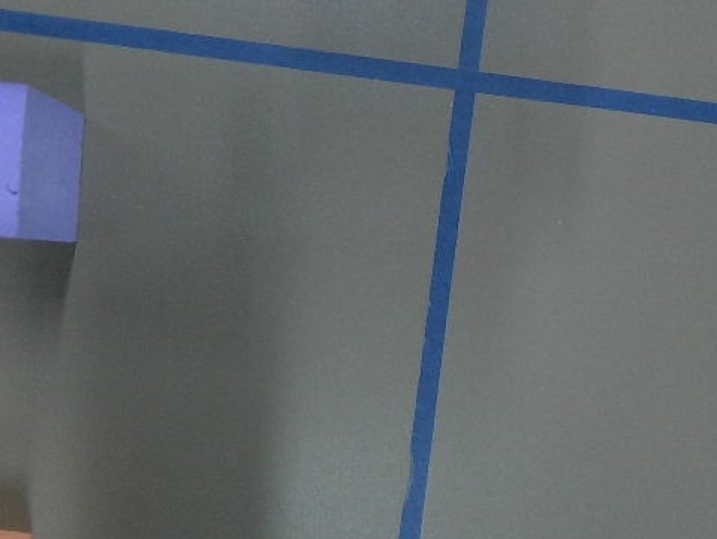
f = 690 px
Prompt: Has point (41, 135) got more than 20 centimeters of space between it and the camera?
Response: yes

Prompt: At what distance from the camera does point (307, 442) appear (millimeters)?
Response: Depth: 335 millimeters.

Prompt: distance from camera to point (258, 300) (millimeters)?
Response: That's 333 millimeters.

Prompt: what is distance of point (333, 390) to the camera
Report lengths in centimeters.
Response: Depth: 33.4 centimeters.

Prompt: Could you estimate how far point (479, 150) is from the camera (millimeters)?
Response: Estimated at 333 millimeters.

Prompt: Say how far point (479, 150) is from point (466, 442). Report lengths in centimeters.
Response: Somewhere around 14.2 centimeters.

